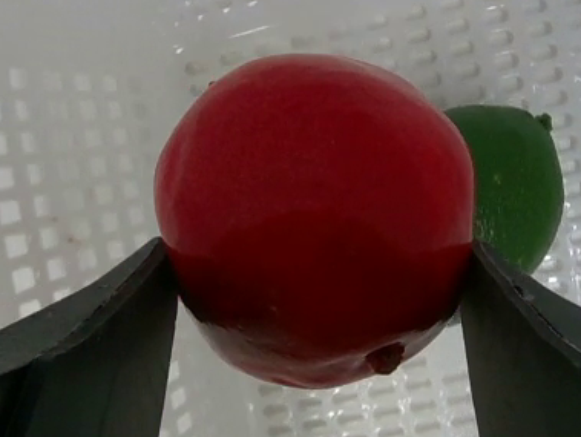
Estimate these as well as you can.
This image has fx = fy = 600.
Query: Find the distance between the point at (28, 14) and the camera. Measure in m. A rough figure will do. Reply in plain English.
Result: In this image, the depth of the point at (28, 14) is roughly 0.19 metres.
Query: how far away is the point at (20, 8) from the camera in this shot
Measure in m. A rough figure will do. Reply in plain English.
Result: The point at (20, 8) has a depth from the camera of 0.19 metres.
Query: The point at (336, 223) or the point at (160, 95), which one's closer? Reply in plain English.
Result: Measured from the camera, the closer of the point at (160, 95) and the point at (336, 223) is the point at (336, 223).
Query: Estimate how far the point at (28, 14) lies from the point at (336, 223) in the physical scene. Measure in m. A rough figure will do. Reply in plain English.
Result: The real-world distance between the point at (336, 223) and the point at (28, 14) is approximately 0.14 metres.
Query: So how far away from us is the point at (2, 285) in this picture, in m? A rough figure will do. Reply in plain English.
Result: The image puts the point at (2, 285) at a depth of 0.18 metres.
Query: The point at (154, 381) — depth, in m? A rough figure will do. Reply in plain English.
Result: From the lens, the point at (154, 381) is about 0.08 metres away.
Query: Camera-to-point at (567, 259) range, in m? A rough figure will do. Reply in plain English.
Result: Judging by eye, the point at (567, 259) is 0.24 metres from the camera.
